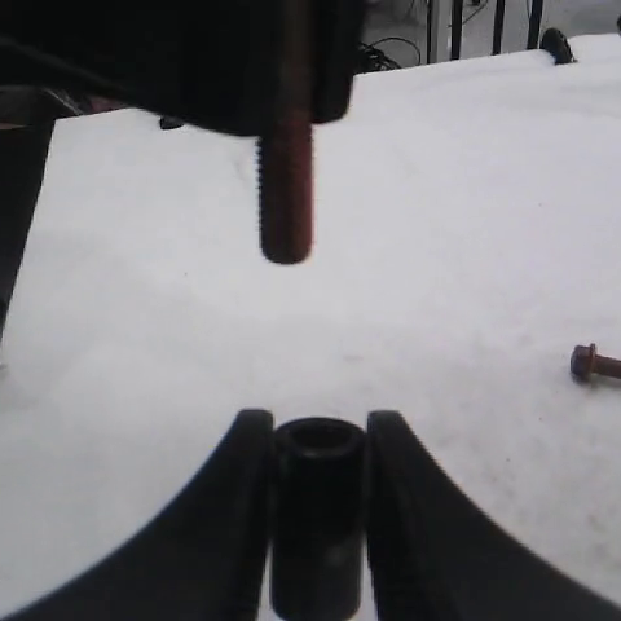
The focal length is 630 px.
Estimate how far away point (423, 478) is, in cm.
9.1
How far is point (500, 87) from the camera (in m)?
0.62
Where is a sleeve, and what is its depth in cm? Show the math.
Location: (317, 510)
Edges: (275, 518), (365, 520)
Size in pixels = √((365 - 275)² + (520 - 518)²) = 90 px
Actual size ≈ 1.5 cm
Depth = focal length × actual size / size in pixels = 630 × 1.5 / 90 = 10.5 cm
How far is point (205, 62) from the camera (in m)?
0.09
